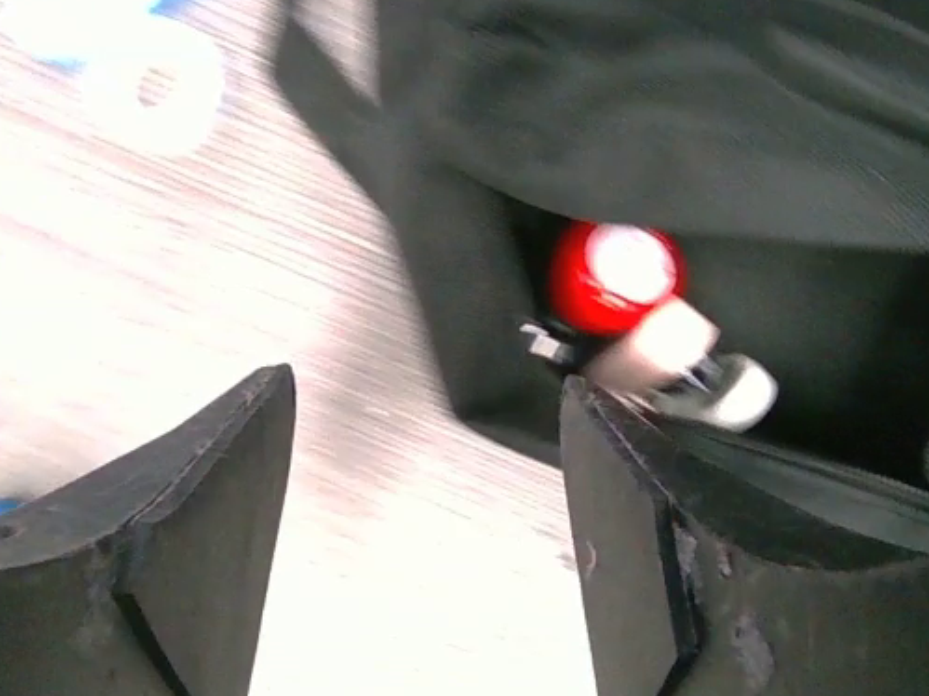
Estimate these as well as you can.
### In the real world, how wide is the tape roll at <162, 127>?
That'd be about 0.053 m.

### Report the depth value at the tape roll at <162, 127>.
Its depth is about 0.308 m.

